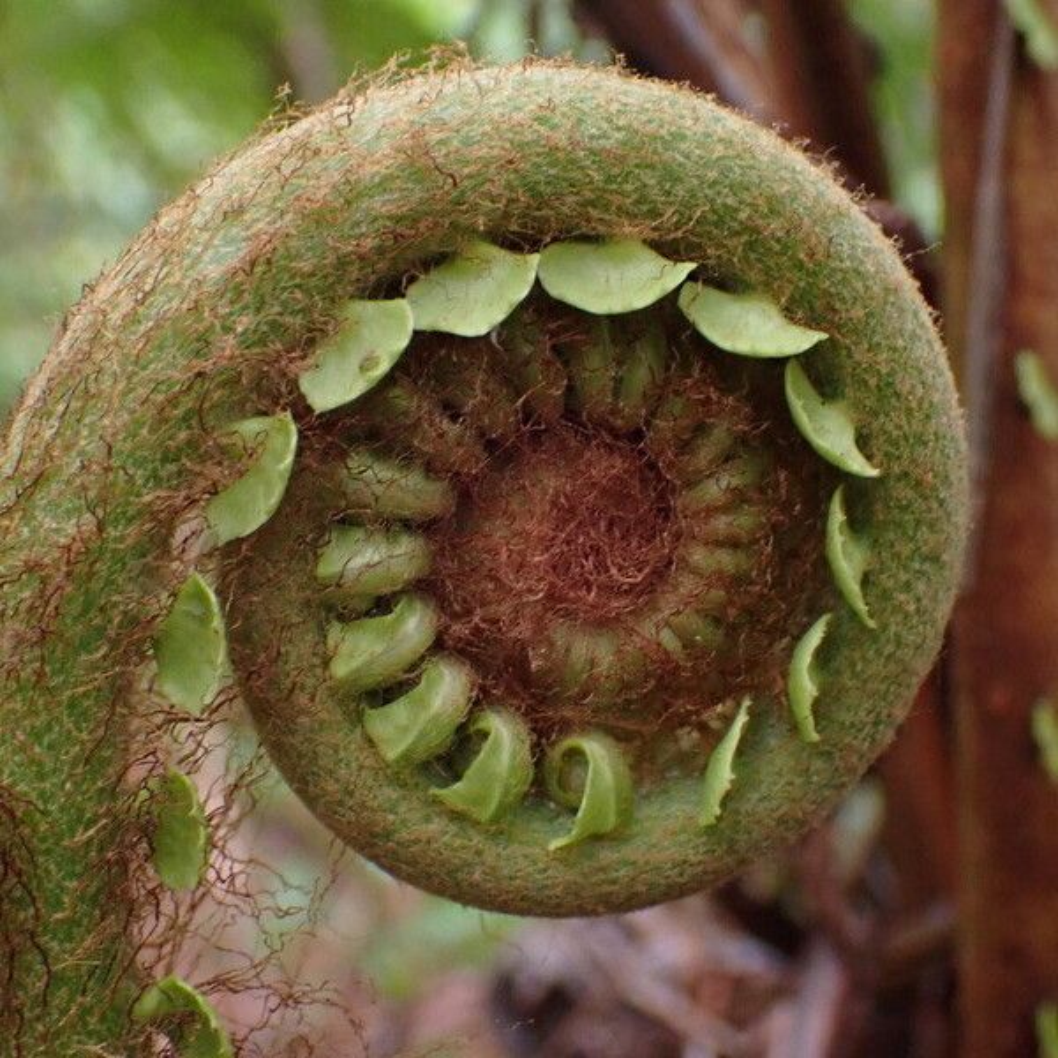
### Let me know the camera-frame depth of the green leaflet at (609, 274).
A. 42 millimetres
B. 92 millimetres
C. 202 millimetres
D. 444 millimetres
C

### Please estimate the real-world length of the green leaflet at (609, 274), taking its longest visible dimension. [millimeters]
12 millimetres

